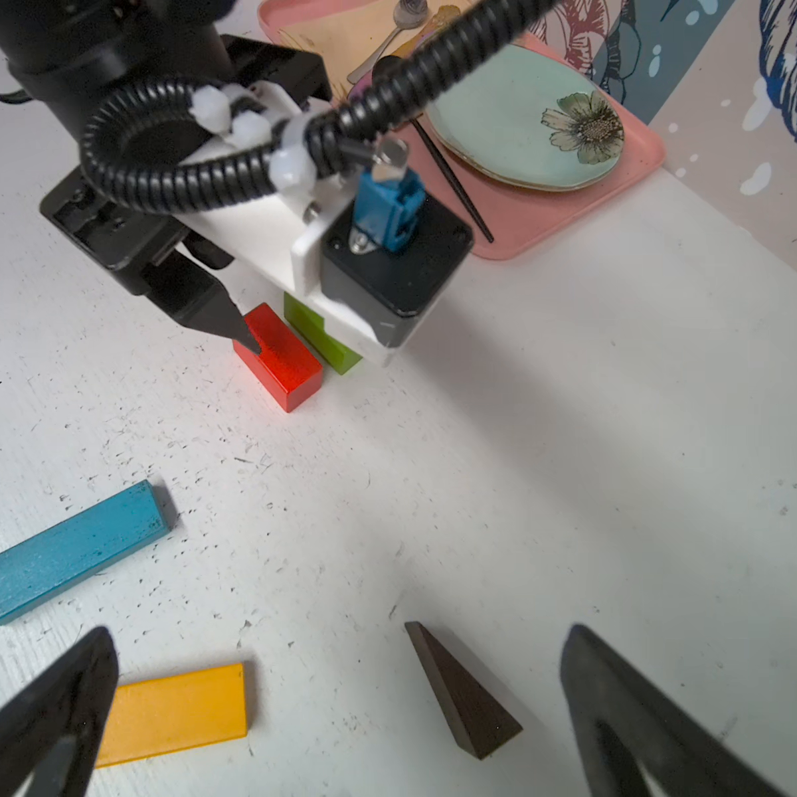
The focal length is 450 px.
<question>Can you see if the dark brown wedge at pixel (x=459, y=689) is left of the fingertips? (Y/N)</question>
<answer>N</answer>
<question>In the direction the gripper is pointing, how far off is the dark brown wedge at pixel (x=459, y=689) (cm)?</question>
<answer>7.2 centimeters</answer>
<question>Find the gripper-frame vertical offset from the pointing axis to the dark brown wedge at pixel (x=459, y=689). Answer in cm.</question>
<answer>down: 12.8 centimeters</answer>
